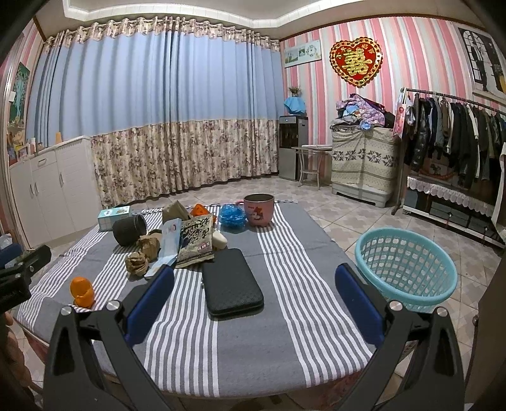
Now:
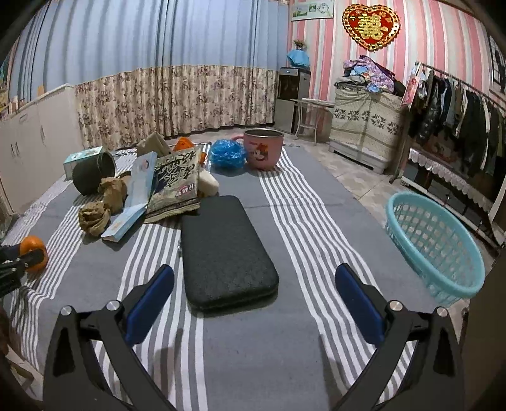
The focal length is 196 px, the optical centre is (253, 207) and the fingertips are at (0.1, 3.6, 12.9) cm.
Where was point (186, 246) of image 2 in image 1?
[205, 281]
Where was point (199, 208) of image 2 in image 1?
[214, 258]
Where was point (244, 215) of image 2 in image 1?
[244, 261]
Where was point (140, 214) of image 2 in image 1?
[172, 262]
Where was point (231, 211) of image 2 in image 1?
[235, 259]
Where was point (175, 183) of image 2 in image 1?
[196, 241]
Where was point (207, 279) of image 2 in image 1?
[219, 298]
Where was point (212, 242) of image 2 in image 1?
[223, 278]
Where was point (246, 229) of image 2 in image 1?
[245, 270]
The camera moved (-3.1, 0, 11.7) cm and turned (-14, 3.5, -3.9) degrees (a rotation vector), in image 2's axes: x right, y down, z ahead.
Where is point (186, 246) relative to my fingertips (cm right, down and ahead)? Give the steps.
Same point in image 1: (205, 281)
Lens distortion: too large to triangulate
Estimated depth ~ 18.4 cm
Right of the camera ~ -6.7 cm
Down from the camera ~ 3.8 cm
Offset = (right, down, depth) - fingertips = (-6.7, 3.8, 18.4) - (0.1, 3.6, 12.9) = (-6.8, 0.2, 5.5) cm
Would closing now pinch that exact spot? no
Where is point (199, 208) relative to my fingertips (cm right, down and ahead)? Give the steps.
Same point in image 1: (214, 258)
Lens distortion: small
With the camera's turn undone = (214, 258) rotated by (14, -3.5, 3.9) degrees = (201, 206)
Disparity in x = 201 - 199 = 2 px, too small to triangulate
Estimated depth ~ 23.4 cm
Right of the camera ~ -6.6 cm
Down from the camera ~ 0.1 cm
Offset = (right, down, depth) - fingertips = (-6.6, 0.1, 23.4) - (0.1, 3.6, 12.9) = (-6.7, -3.5, 10.5) cm
Would closing now pinch that exact spot? no
